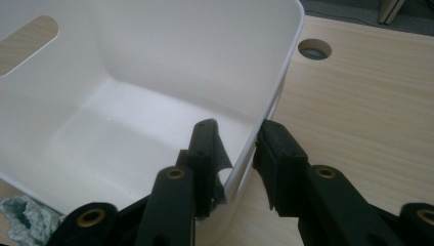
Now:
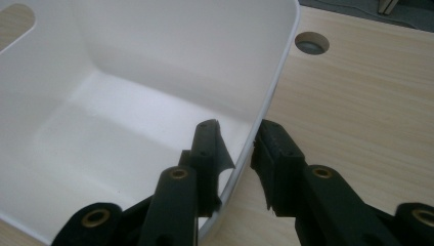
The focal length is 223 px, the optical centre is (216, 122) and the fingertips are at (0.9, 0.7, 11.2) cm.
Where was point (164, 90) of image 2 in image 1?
[173, 95]
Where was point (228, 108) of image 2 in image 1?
[232, 110]
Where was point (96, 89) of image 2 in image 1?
[109, 94]
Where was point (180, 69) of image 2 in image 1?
[189, 73]
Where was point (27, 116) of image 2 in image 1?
[45, 118]
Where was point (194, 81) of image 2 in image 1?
[202, 85]
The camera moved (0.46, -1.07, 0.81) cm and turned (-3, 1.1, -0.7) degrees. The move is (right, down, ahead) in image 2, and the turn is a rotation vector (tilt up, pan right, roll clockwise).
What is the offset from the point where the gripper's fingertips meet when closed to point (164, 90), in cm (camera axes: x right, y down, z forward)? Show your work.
In image 1: (173, 95)
Lens distortion: small
Without the rotation = (173, 95) rotated by (3, -1.1, 0.7) degrees = (169, 82)
Disparity in y = 82 - 90 = -8 px, too small to triangulate
Estimated depth ≈ 28.0 cm
Right of the camera = (x - centre x) × depth / focal length = (164 - 216) × 28.0 / 223 = -6.5 cm
Down from the camera = (y - centre y) × depth / focal length = (90 - 122) × 28.0 / 223 = -4.0 cm
From the fingertips = (right, down, depth) - fingertips = (-6.5, -4.0, 28.0) - (0.9, 0.7, 11.2) = (-7.4, -4.7, 16.8) cm
If I closed now, would that point be between the fingertips? no
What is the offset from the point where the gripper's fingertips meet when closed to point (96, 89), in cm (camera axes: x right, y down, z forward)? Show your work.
In image 1: (109, 94)
Lens distortion: small
Without the rotation = (109, 94) rotated by (3, -1.1, 0.7) degrees = (103, 80)
Disparity in y = 80 - 89 = -9 px, too small to triangulate
Estimated depth ≈ 28.4 cm
Right of the camera = (x - centre x) × depth / focal length = (96 - 216) × 28.4 / 223 = -15.3 cm
Down from the camera = (y - centre y) × depth / focal length = (89 - 122) × 28.4 / 223 = -4.2 cm
From the fingertips = (right, down, depth) - fingertips = (-15.3, -4.2, 28.4) - (0.9, 0.7, 11.2) = (-16.2, -4.9, 17.2) cm
If I closed now, would that point be between the fingertips? no
